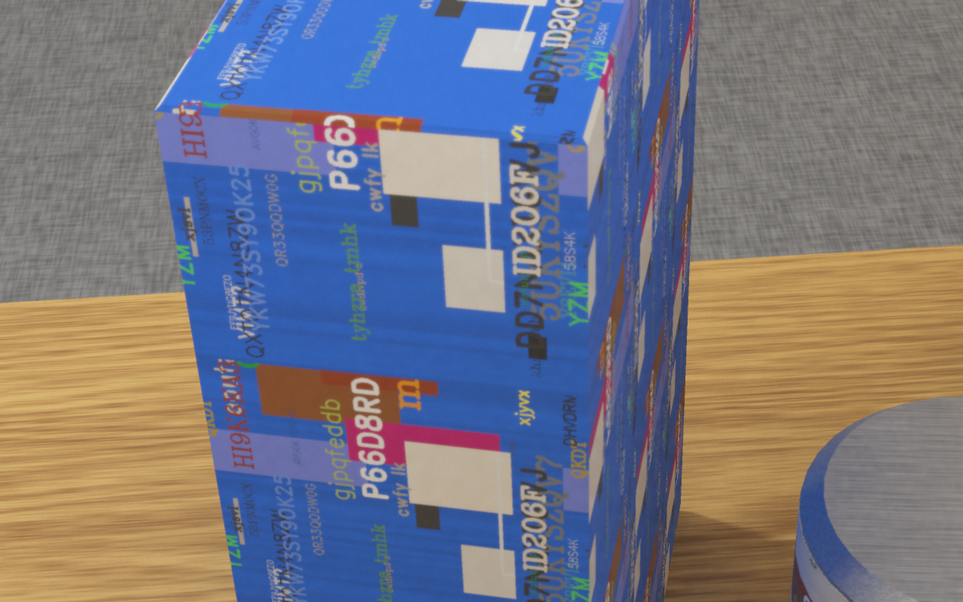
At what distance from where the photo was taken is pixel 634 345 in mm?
346

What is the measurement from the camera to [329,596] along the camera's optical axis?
32.5 cm

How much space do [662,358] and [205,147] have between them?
16.2cm

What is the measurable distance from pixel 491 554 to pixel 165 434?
0.251 m

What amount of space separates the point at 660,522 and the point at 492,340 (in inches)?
6.87

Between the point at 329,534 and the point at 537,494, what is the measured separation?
39mm

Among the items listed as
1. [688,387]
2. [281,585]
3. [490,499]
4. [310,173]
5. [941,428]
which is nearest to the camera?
[310,173]

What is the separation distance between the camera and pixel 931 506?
1.091 feet

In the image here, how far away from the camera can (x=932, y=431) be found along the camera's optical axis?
0.348 meters

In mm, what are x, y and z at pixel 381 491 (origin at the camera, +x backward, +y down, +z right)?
(-307, 31, -16)

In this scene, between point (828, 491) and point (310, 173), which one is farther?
point (828, 491)

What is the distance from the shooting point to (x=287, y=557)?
1.054 ft

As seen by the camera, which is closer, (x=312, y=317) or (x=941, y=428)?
(x=312, y=317)

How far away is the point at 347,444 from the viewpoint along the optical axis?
302 mm

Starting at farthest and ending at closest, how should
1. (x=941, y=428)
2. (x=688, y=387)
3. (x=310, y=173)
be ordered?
(x=688, y=387), (x=941, y=428), (x=310, y=173)

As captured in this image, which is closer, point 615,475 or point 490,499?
point 490,499

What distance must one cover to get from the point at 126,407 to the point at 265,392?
0.265 metres

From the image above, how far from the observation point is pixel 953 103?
2.056m

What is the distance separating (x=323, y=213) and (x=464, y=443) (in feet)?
0.154

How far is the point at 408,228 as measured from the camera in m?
0.272

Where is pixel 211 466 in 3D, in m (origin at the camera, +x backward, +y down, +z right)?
(-0.531, 0.047, -0.077)

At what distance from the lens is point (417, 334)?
0.284 metres

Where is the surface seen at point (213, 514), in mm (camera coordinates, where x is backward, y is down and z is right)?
(-515, 59, -74)
